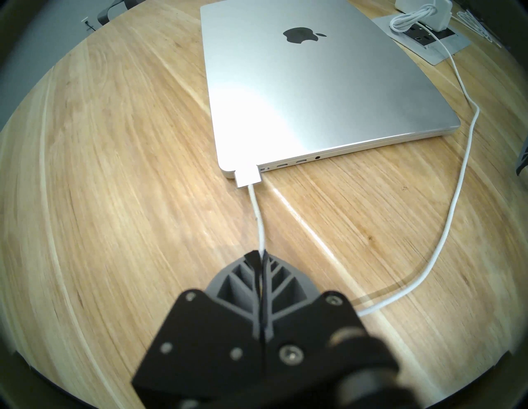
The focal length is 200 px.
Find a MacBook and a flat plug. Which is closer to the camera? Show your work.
MacBook: pixel (299, 94), depth ≈ 16.5 cm
Flat plug: pixel (247, 178), depth ≈ 14.0 cm
Comparison: 14.0 < 16.5
Answer: flat plug
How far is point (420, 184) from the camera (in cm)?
14.7
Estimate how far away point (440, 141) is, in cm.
16.0
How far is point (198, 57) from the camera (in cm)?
22.2
